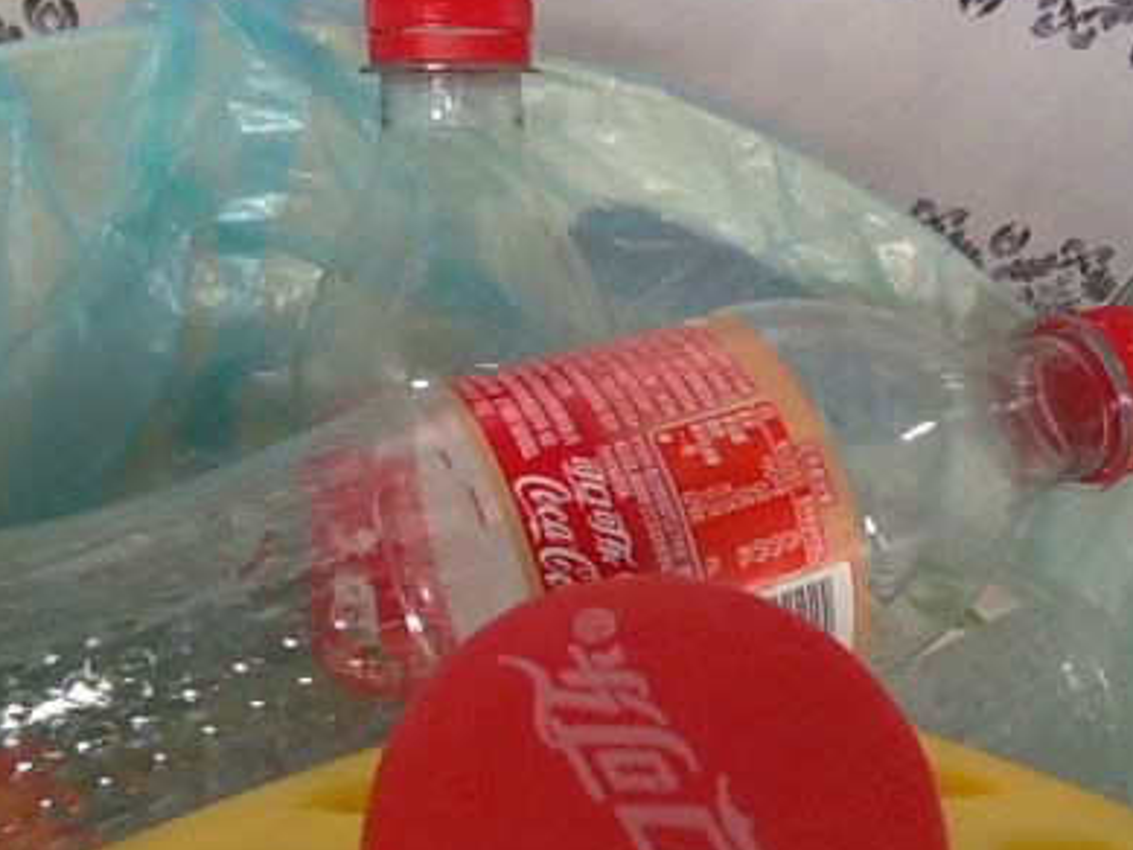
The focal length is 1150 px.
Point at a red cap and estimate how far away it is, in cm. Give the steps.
Position in the image: (653, 816)
Endpoints: (368, 813), (942, 813)
Span in the image = 942 - 368 = 574 px
Actual span ≈ 3.1 cm
Distance = focal length · actual span / span in the image = 1150 · 3.1 / 574 = 6.2 cm
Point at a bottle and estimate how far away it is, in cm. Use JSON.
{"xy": [834, 470], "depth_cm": 15.1}
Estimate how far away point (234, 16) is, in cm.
20.0
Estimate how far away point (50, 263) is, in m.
0.20
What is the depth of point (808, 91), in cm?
33.8
